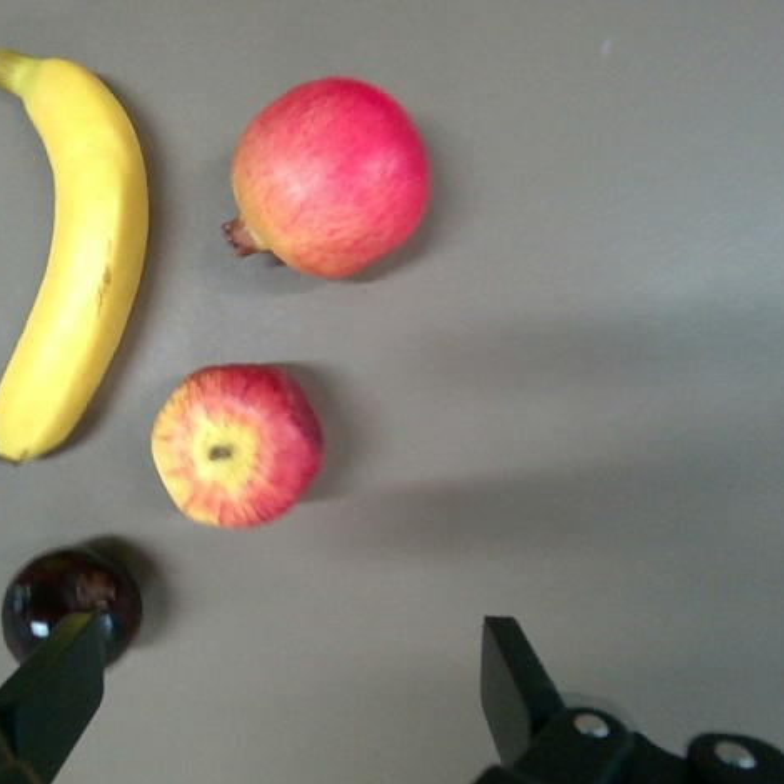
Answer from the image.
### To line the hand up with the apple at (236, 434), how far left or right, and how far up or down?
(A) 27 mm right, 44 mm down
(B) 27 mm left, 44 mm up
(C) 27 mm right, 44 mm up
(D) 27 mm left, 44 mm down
(B) 27 mm left, 44 mm up

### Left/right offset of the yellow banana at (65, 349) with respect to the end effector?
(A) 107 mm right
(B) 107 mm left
(B) 107 mm left

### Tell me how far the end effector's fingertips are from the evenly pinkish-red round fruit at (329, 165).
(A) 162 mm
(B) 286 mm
(A) 162 mm

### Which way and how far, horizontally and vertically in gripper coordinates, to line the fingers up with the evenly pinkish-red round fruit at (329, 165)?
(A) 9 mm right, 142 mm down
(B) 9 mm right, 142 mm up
(B) 9 mm right, 142 mm up

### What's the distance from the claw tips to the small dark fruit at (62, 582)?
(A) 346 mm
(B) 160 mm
(B) 160 mm

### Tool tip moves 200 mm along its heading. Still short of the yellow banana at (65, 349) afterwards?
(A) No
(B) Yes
(A) No

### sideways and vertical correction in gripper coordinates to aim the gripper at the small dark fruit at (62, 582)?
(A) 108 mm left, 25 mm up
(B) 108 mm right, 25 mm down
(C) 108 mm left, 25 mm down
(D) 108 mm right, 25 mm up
(C) 108 mm left, 25 mm down

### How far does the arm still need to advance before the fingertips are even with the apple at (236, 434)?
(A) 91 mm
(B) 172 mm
(A) 91 mm

